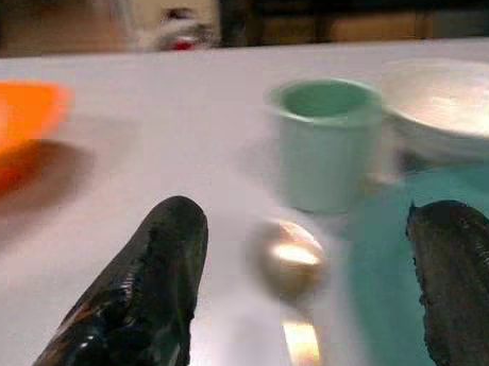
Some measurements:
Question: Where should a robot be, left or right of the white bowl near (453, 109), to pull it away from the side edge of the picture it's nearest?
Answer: left

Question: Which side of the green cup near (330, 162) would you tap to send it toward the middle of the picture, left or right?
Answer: right

